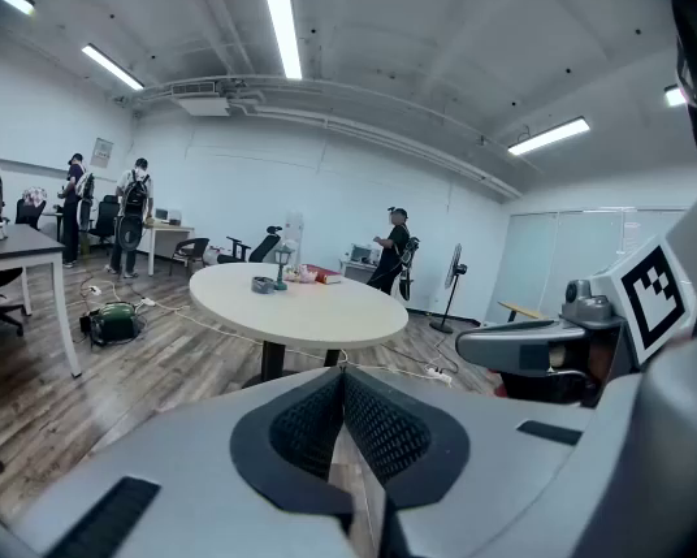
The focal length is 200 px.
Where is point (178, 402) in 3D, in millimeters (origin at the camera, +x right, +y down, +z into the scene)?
(-948, 711, 789)

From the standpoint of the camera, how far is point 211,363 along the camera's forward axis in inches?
47.31

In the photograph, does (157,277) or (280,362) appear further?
(157,277)

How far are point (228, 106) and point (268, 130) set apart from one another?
32.94 inches

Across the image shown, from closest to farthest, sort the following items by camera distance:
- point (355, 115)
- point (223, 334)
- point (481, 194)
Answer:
point (223, 334) < point (355, 115) < point (481, 194)

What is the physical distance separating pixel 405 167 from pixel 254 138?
2834mm

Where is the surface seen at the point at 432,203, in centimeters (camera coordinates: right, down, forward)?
(161.7, -143.9, 349.0)

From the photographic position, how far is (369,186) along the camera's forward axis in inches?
129.95

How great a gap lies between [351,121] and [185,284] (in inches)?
137.91

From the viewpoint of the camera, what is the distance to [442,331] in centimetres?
319.5

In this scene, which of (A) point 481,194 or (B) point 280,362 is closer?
(B) point 280,362

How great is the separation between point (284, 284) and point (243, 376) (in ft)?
2.921

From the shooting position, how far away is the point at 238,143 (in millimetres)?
2855

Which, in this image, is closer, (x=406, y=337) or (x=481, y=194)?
(x=406, y=337)

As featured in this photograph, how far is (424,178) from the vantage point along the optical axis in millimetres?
3397

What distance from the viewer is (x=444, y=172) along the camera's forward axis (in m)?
3.421

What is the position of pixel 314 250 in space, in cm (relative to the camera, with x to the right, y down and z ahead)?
(-59.8, -49.9, 336.0)

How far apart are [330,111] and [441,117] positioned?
1878 millimetres

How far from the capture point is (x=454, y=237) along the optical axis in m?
3.654

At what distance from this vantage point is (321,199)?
3236mm

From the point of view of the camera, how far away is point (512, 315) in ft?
7.877

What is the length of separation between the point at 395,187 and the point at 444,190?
1.023 metres

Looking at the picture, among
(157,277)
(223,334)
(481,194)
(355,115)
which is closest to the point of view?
(223,334)
